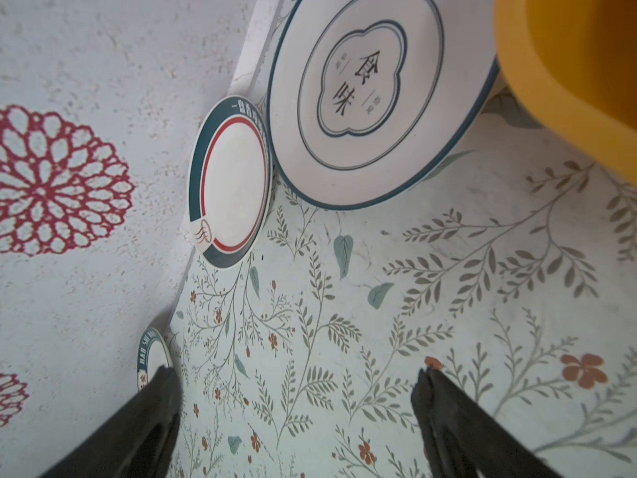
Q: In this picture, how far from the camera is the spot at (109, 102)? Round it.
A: 26 cm
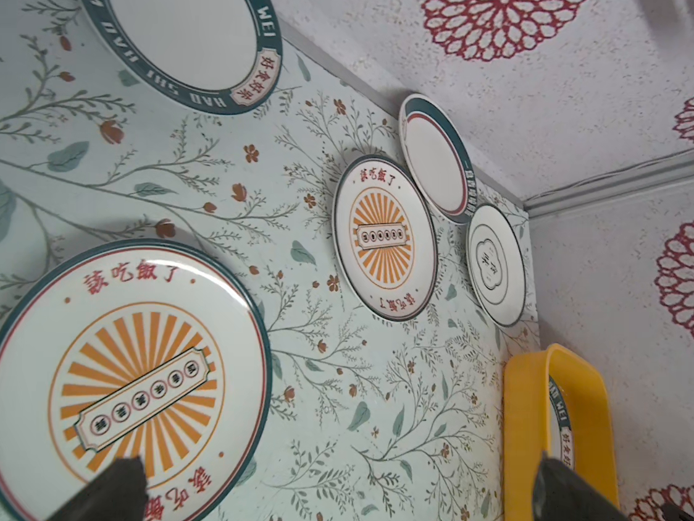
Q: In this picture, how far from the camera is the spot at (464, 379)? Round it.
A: 56 cm
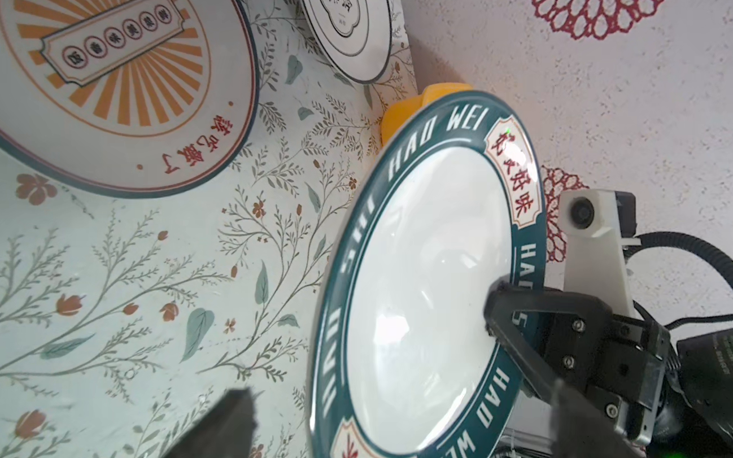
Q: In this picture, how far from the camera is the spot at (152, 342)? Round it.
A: 26 cm
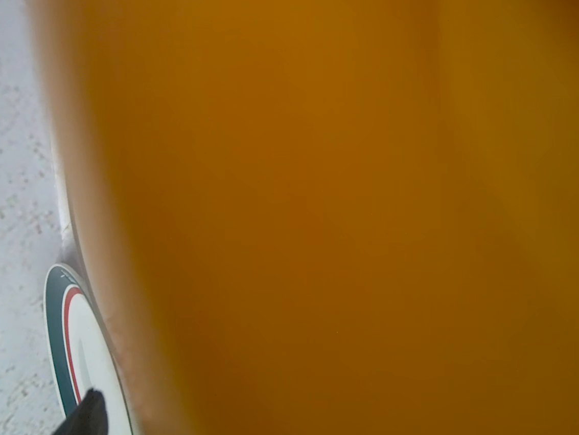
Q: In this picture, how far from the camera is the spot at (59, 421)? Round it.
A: 30 cm
